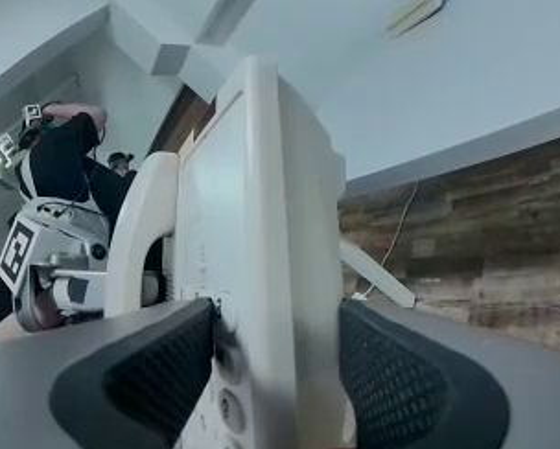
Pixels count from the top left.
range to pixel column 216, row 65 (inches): 68
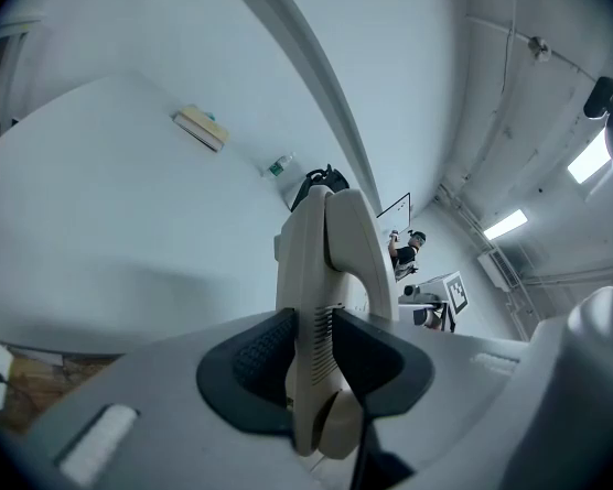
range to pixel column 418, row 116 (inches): 50
